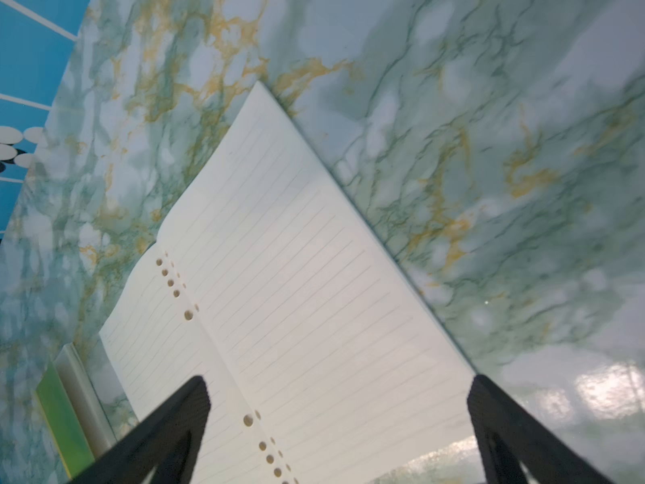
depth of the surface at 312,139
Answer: Maybe 153 millimetres.
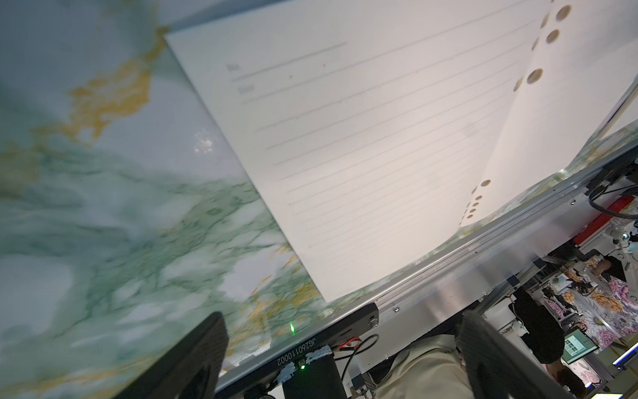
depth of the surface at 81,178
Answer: Maybe 78 millimetres.
